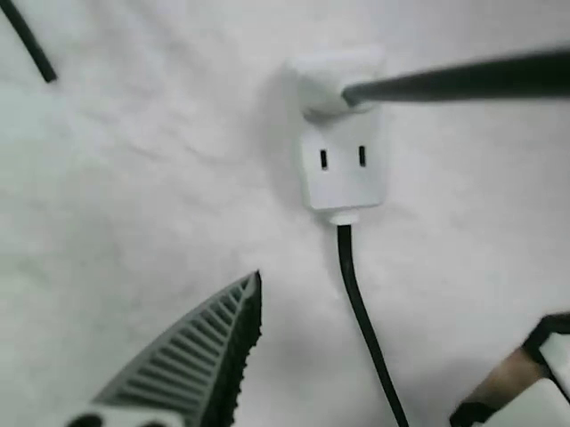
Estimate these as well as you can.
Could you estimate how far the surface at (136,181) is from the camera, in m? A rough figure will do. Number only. 0.16
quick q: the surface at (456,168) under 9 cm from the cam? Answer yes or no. no
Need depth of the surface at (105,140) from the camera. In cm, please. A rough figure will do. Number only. 16
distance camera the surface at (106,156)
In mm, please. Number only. 160
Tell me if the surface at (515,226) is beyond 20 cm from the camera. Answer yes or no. no
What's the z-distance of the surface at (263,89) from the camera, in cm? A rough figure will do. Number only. 15
